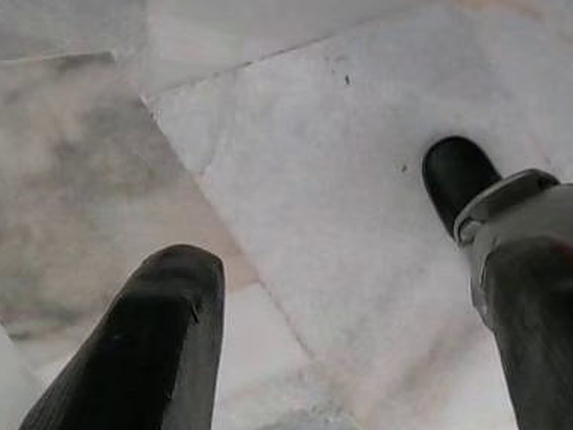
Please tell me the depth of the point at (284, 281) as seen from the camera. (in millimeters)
approx. 657 mm
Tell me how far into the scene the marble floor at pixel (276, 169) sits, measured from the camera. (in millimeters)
approx. 638 mm
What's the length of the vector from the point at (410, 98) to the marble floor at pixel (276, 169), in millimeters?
approx. 154 mm
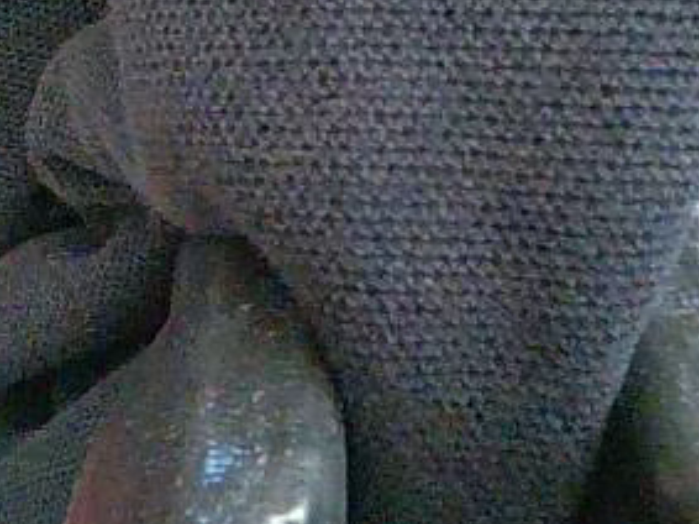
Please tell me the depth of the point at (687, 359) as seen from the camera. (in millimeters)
approx. 63 mm
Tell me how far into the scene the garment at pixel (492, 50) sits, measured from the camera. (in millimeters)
approx. 59 mm
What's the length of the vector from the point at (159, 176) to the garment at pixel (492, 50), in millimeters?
approx. 26 mm
